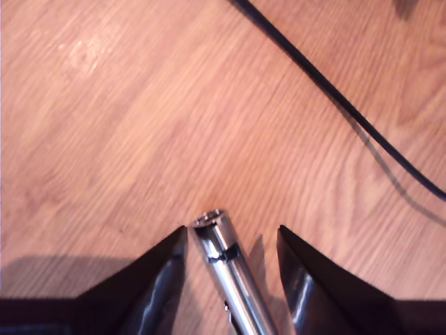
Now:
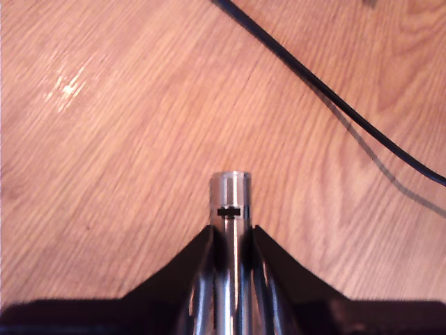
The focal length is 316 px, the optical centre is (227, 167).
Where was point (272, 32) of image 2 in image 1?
[301, 45]
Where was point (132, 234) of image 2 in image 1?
[159, 237]
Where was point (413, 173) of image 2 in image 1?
[423, 188]
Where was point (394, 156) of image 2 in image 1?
[406, 172]
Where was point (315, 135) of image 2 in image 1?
[333, 148]
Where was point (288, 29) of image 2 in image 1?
[317, 42]
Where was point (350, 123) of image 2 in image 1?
[368, 138]
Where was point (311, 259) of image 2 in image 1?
hidden
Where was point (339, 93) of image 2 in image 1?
[361, 107]
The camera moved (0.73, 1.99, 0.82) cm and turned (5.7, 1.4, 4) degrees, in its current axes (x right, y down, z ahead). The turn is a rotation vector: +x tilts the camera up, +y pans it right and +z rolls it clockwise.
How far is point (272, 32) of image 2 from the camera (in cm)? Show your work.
Same point in image 1: (301, 45)
Lens distortion: small
With the camera's turn undone = (301, 45) rotated by (-5.7, -1.4, -4) degrees = (283, 76)
Parallax in y = 76 - 32 = 44 px
Pixels from centre = 76 - 167 = -91 px
Depth = (focal length * move down - pixels from centre * move ahead) / parallax = (316 * 1.99 - (-91) * 0.82) / 44 = (628.84 - (-74.62)) / 44 = 703.46 / 44 = 16.0 cm
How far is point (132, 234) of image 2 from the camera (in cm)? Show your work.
Same point in image 1: (159, 237)
Lens distortion: small
With the camera's turn undone = (159, 237) rotated by (-5.7, -1.4, -4) degrees = (155, 276)
Parallax in y = 276 - 234 = 42 px
Pixels from centre = 276 - 167 = 109 px
Depth = (focal length * move down - pixels from centre * move ahead) / parallax = (316 * 1.99 - 109 * 0.82) / 42 = (628.84 - 89.38) / 42 = 539.46 / 42 = 12.8 cm
